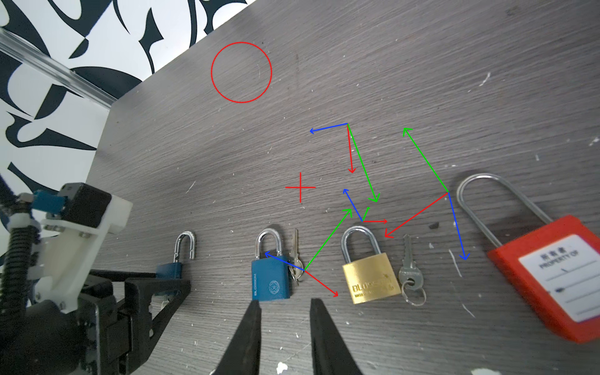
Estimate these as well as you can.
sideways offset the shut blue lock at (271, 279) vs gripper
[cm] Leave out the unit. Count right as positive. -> -1.2
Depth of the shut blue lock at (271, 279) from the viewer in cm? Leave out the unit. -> 19.1
